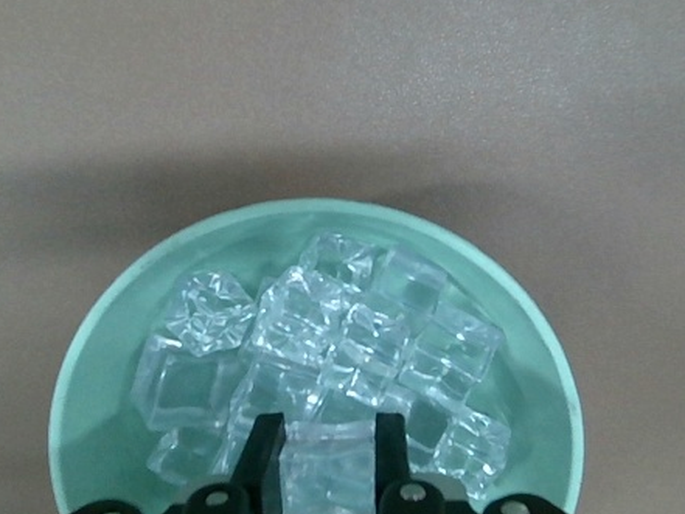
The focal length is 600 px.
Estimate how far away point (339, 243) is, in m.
0.168
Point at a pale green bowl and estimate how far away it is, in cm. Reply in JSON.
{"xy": [101, 444], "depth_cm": 16.3}
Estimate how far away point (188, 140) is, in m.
0.190
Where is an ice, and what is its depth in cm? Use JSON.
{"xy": [212, 312], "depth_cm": 17.0}
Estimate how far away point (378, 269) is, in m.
0.170
